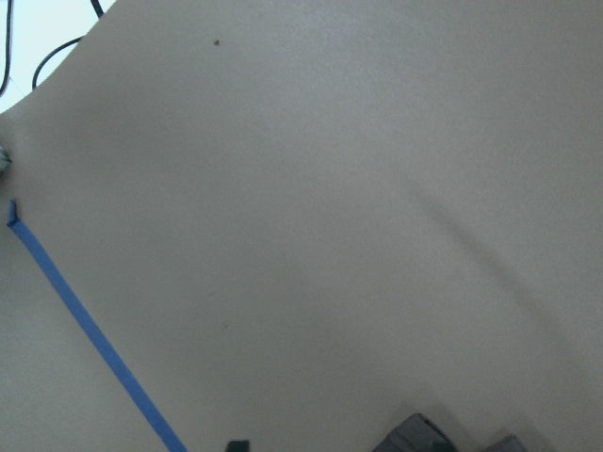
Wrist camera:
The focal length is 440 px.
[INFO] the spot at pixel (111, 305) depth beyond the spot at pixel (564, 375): 2.5 inches
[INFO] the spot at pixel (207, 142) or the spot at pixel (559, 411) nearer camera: The spot at pixel (559, 411)
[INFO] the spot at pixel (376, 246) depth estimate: 9.6 inches
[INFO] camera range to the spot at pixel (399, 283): 9.4 inches
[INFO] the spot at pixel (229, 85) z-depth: 10.7 inches
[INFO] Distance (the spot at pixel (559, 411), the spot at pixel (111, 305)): 10.3 inches
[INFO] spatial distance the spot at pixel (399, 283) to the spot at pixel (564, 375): 3.6 inches
